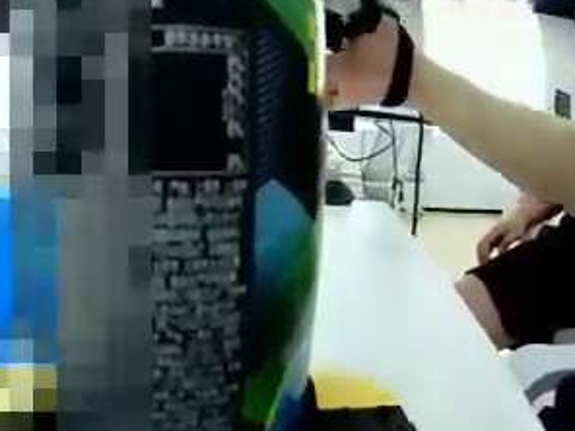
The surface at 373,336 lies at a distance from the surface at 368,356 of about 24 mm.
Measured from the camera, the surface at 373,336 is 235 mm away.
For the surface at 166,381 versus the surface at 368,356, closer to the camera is the surface at 166,381.
